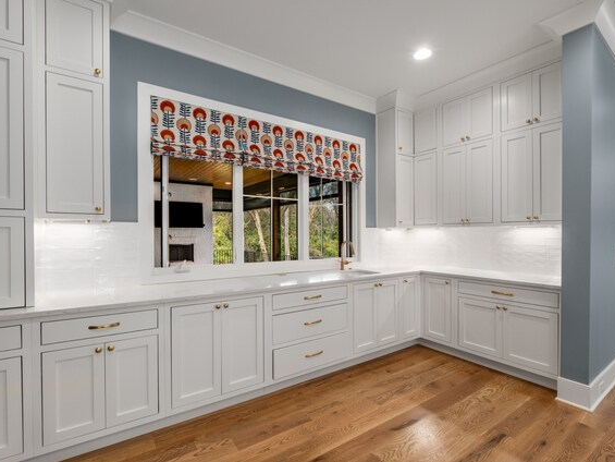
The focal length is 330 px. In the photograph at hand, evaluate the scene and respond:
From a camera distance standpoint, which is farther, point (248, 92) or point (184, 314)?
point (248, 92)

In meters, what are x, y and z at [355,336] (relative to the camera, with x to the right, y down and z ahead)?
(0.46, 1.00, 3.18)

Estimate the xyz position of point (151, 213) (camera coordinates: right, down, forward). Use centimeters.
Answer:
(-123, -14, 262)

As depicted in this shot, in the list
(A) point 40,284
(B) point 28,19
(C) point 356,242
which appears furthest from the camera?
(C) point 356,242

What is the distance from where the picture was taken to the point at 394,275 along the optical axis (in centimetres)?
346

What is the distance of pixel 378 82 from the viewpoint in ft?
12.1

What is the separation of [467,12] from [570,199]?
1609mm

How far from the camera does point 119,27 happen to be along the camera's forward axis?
251 cm

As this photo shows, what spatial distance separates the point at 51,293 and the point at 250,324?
1372 millimetres

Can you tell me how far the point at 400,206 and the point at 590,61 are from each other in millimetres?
2098

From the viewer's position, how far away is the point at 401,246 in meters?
4.42

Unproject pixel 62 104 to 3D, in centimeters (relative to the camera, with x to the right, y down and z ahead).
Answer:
(-153, -79, 208)

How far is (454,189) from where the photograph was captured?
3.74 meters

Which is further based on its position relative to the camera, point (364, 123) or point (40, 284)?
point (364, 123)

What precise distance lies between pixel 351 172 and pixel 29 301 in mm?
3115

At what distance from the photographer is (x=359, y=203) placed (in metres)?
4.08

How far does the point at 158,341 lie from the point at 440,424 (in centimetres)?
197

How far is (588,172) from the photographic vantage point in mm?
2431

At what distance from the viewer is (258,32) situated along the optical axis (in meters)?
2.75

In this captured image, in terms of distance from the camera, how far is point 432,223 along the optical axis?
397cm

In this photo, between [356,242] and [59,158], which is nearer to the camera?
[59,158]

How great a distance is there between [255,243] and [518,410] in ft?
8.35

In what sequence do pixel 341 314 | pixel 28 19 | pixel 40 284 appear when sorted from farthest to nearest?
pixel 341 314 > pixel 40 284 > pixel 28 19
